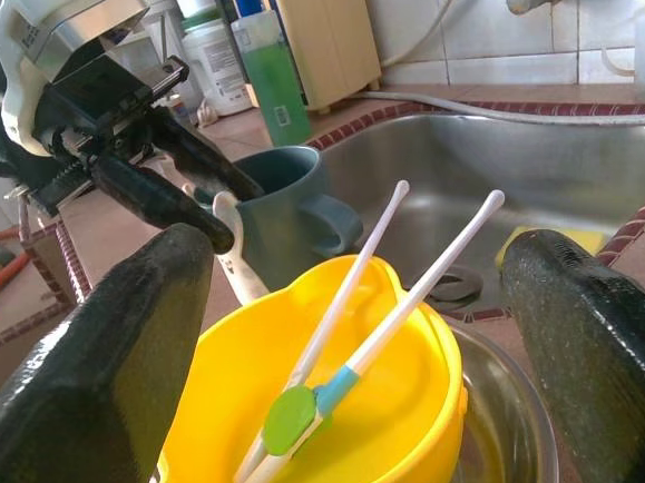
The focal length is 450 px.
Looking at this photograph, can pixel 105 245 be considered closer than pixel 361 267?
No

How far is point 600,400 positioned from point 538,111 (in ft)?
1.623

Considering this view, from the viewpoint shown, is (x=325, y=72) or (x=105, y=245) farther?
(x=325, y=72)

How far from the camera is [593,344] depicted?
0.222 feet

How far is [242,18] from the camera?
0.561 meters

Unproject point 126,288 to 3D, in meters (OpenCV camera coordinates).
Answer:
(-0.030, 0.007, 0.069)

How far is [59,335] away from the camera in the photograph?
0.061 meters

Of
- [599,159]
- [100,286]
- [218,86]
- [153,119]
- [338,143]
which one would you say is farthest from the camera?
[218,86]

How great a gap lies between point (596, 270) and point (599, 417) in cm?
2.3

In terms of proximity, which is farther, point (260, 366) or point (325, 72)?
point (325, 72)

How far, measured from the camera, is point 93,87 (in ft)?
0.684

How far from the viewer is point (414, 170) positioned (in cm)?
65.3

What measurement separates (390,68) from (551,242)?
28.19 inches

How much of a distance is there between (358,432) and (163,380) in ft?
0.412

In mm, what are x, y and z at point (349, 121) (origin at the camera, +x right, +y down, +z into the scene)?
(39, -174, 644)

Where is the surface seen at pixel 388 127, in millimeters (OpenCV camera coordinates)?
(94, -164, 636)

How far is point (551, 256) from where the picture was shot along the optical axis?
83 mm

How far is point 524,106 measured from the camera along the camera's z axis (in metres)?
0.506

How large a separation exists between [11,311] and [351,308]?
0.691m

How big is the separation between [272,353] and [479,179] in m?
0.467

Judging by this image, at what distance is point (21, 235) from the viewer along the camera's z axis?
646mm

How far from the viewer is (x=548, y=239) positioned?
90 millimetres

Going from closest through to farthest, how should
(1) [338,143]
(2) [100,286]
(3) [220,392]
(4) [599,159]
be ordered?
(2) [100,286] → (3) [220,392] → (4) [599,159] → (1) [338,143]
